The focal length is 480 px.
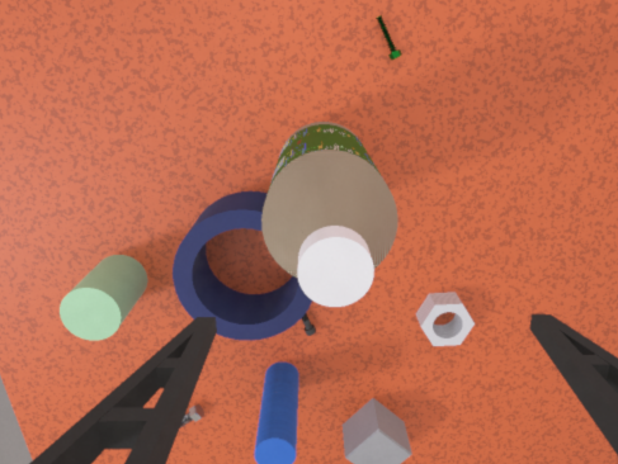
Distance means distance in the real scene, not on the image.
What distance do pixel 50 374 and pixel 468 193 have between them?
38.9 cm

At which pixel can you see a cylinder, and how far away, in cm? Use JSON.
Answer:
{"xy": [278, 418], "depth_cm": 36.1}

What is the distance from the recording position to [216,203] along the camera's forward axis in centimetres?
36.4

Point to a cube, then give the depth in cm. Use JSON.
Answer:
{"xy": [376, 440], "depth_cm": 40.6}

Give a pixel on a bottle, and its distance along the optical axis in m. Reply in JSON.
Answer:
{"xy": [329, 204], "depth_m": 0.209}

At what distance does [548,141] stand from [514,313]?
0.492ft

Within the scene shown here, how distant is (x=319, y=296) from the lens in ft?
0.627

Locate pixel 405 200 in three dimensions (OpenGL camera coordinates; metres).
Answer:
(0.077, 0.025, -0.375)

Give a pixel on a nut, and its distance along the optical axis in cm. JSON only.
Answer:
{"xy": [447, 330], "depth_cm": 40.6}

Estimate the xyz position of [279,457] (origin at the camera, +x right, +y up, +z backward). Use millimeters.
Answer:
(-20, -160, -349)

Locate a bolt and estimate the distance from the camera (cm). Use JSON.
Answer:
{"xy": [388, 39], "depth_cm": 32.9}

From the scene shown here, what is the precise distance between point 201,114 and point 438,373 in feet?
0.985

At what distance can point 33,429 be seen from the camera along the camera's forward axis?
452 mm

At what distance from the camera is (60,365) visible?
1.406ft

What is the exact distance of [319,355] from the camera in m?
0.425

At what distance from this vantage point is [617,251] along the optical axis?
1.280ft

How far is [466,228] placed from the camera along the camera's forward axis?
383 mm

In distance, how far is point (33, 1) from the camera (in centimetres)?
32.7
